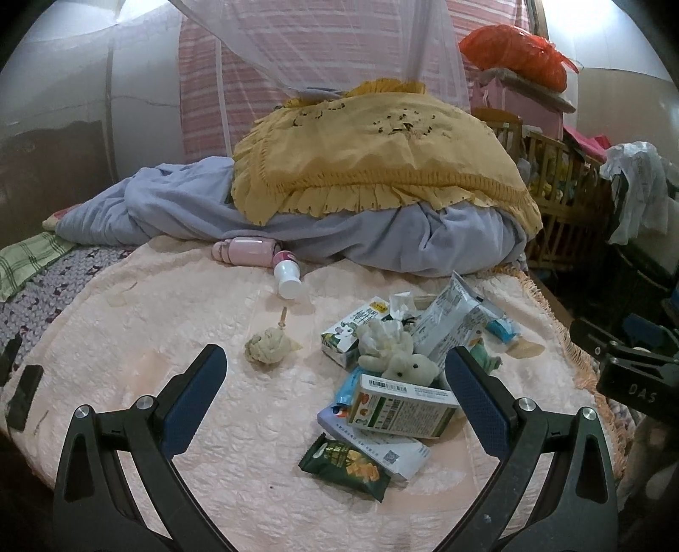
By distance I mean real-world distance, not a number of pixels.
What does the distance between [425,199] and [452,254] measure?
0.122 m

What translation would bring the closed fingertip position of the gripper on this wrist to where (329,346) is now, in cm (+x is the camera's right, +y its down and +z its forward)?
(-0.9, 5.8, 20.9)

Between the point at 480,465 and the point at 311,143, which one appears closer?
the point at 480,465

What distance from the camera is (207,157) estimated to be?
1.336m

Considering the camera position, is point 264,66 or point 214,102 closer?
point 264,66

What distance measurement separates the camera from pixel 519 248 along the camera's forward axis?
43.9cm

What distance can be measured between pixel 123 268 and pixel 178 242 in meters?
0.173

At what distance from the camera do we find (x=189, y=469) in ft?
0.627

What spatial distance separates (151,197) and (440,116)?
78.9 centimetres

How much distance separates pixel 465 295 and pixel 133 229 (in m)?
0.873

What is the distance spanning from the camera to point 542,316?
0.346m

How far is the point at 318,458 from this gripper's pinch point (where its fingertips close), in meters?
0.163

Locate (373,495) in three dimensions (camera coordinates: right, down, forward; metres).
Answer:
(0.033, 0.195, 0.171)

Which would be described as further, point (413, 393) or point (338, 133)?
point (338, 133)

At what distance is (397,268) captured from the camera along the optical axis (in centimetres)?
47.8

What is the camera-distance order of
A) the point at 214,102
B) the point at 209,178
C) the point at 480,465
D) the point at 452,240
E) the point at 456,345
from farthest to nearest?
the point at 214,102 > the point at 209,178 > the point at 452,240 > the point at 456,345 > the point at 480,465

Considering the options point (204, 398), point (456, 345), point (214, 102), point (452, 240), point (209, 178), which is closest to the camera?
point (204, 398)

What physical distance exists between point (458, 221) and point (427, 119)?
0.811ft

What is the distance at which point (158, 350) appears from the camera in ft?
1.094

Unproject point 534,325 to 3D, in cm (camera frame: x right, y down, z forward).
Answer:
(33.2, 8.0, 34.1)

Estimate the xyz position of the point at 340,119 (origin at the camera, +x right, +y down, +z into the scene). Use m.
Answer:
(0.011, -0.340, 0.491)

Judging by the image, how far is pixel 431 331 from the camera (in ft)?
0.966

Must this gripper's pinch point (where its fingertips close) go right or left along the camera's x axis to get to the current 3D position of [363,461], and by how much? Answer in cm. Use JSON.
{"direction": "right", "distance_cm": 2.6}

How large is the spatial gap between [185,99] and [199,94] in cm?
11.6

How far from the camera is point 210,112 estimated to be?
46.07 inches

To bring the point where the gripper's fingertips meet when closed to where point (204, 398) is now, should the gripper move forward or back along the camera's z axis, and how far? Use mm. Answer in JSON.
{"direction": "back", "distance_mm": 45}

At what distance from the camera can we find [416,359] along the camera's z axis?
0.858 feet
